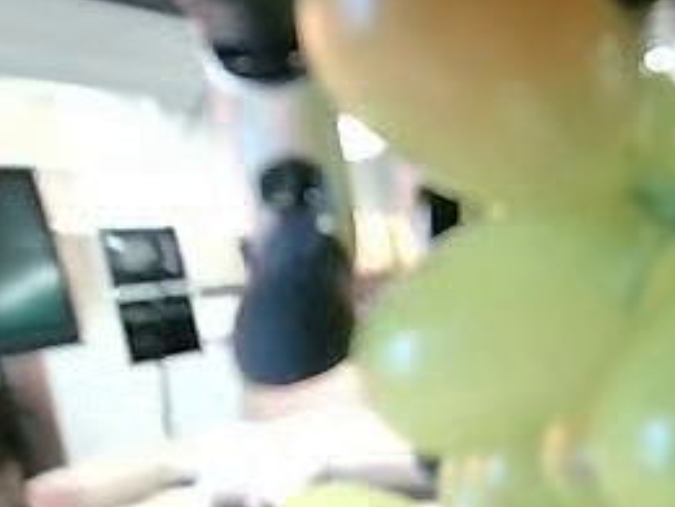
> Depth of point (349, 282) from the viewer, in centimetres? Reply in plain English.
Along the camera's viewing axis, point (349, 282) is 12cm out.
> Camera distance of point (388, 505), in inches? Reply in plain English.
Seen from the camera, point (388, 505) lies at a depth of 5in.
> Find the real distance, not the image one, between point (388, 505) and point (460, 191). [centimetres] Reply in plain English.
Going straight from point (388, 505) to point (460, 191) covers 6cm.
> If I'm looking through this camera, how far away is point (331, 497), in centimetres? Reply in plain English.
The camera sees point (331, 497) at a depth of 14cm.
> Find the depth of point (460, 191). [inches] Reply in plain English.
Point (460, 191) has a depth from the camera of 4in.
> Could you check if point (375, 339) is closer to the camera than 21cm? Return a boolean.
True
